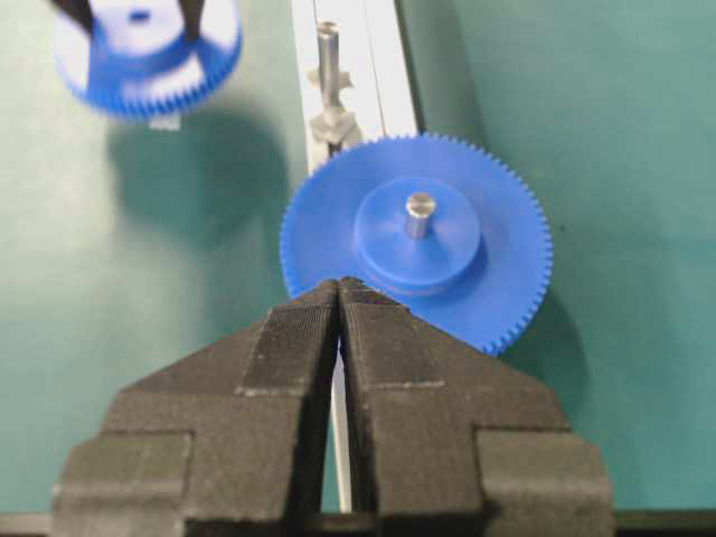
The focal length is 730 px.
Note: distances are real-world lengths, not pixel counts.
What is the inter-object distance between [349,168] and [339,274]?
5.6 centimetres

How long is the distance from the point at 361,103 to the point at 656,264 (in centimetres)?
17.8

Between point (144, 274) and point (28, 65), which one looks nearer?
point (144, 274)

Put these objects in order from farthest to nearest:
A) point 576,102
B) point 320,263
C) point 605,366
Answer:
point 576,102
point 605,366
point 320,263

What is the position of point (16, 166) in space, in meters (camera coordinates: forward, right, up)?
(0.402, -0.186, 0.063)

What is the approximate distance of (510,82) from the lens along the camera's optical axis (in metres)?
0.433

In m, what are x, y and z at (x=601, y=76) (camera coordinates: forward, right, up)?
(0.436, 0.149, 0.121)

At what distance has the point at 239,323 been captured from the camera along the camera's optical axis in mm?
358

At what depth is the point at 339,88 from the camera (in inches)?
15.05

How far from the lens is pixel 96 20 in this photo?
346mm

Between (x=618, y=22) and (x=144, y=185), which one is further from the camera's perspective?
(x=618, y=22)

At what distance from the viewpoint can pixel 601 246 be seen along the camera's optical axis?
0.381 m

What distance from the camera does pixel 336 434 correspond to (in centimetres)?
32.6

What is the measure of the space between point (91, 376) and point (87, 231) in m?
0.082

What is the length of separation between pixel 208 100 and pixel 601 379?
265mm

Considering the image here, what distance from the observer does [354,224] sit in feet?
1.065

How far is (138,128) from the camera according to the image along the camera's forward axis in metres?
0.414

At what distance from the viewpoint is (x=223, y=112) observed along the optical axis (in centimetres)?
42.0

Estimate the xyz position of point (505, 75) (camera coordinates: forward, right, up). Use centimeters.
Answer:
(43.5, 9.1, 12.2)

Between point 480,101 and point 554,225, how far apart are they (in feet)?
0.298

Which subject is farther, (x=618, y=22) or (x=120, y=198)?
(x=618, y=22)

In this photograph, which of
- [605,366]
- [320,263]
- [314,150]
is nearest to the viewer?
[320,263]

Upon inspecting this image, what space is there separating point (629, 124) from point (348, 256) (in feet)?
0.676
